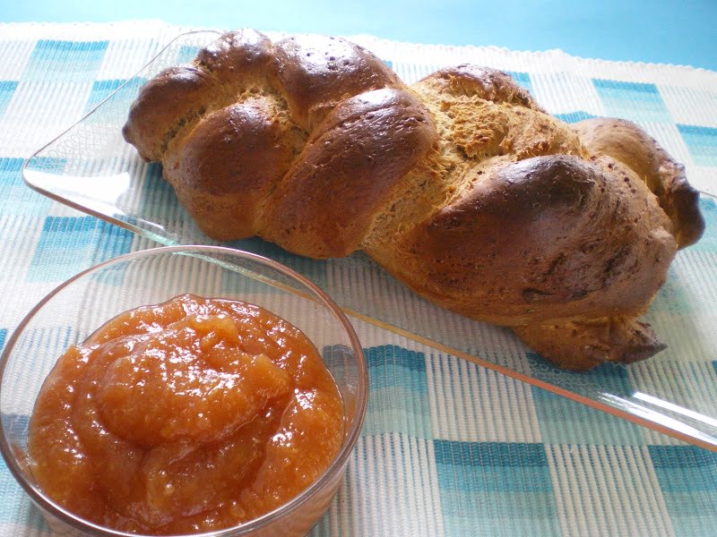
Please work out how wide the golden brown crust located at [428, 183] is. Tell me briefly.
Approximately 11.2 cm.
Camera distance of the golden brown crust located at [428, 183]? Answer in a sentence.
I'd estimate 49.7 cm.
